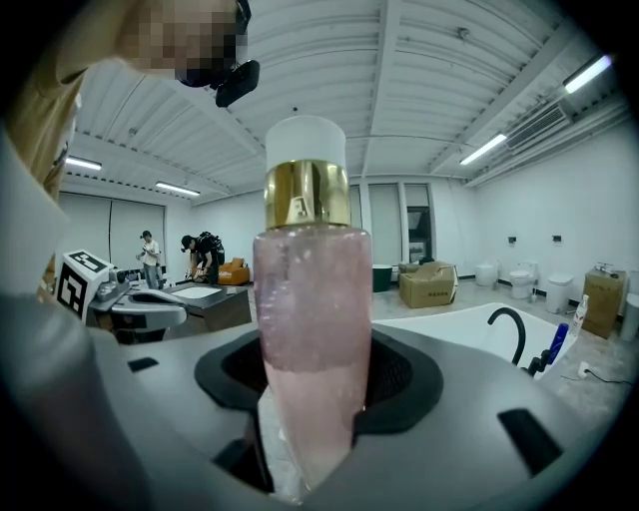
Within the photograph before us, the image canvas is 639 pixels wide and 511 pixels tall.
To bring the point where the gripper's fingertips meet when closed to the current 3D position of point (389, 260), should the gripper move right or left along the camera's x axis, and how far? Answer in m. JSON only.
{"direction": "right", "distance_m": 1.782}

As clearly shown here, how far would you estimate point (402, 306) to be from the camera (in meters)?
2.221

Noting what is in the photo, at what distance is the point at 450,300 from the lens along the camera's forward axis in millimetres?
1958

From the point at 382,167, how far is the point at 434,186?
1.463 m

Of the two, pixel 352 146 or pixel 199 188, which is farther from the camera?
pixel 199 188

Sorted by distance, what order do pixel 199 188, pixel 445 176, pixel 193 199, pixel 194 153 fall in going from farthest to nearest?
pixel 193 199 > pixel 199 188 > pixel 445 176 > pixel 194 153

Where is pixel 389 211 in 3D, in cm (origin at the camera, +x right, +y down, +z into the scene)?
(177.0, -102.4, 350.8)

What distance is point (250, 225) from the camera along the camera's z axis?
4110 mm

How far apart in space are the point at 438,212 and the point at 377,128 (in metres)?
2.672

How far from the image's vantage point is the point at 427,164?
9.202ft

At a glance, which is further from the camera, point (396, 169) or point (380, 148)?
point (396, 169)

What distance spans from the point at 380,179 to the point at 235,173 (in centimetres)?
355.6

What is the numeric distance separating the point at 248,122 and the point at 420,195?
13.242 feet

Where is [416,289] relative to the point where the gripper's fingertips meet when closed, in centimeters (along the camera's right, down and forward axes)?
(151.8, 53.6, 195.6)

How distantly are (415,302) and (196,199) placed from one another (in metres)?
6.757

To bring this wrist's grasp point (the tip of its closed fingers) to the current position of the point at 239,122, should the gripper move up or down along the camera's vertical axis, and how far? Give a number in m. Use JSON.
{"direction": "up", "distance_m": 1.892}

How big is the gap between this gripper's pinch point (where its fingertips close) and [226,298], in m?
1.071

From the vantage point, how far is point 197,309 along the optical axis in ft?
2.441

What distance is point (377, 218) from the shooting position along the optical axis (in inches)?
140.84

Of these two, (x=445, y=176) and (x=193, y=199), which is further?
(x=193, y=199)

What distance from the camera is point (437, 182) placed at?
3.076 metres

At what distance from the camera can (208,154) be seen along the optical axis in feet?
7.094

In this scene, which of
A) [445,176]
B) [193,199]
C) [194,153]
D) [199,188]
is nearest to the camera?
[194,153]

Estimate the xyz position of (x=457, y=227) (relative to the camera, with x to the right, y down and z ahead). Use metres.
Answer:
(3.526, -0.634, 3.017)

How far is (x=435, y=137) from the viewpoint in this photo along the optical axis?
6.102ft

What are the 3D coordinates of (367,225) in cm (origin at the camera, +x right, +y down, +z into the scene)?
(118.8, -65.6, 354.7)

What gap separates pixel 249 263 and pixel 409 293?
4073mm
